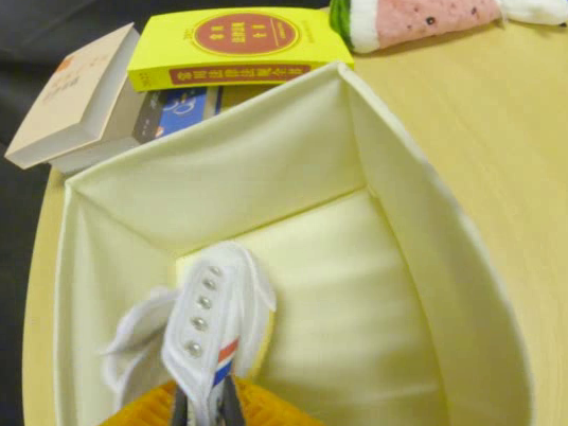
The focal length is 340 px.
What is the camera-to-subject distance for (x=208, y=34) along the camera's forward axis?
37.1 cm

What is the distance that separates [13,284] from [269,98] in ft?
2.676

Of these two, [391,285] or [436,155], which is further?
[436,155]

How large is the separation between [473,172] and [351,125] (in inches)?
6.85

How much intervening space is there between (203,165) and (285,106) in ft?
0.219

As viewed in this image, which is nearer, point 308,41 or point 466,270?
point 466,270

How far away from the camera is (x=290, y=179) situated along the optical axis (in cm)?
23.9

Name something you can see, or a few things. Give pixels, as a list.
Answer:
- table (539, 140)
- white shoe (212, 320)
- cream storage box (445, 287)
- watermelon plush (414, 1)

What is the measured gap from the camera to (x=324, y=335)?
0.792 feet

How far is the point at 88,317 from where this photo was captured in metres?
0.173

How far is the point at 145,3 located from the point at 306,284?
628mm

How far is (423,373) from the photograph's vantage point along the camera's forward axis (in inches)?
8.03

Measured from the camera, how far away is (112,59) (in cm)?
37.5

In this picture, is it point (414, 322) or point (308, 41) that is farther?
point (308, 41)

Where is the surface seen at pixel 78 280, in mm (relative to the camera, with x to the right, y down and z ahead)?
(-123, 47, 176)

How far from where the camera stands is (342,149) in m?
0.224

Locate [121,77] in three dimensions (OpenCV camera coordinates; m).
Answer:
(-0.202, -0.209, 0.378)

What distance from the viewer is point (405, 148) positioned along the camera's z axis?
0.144 meters
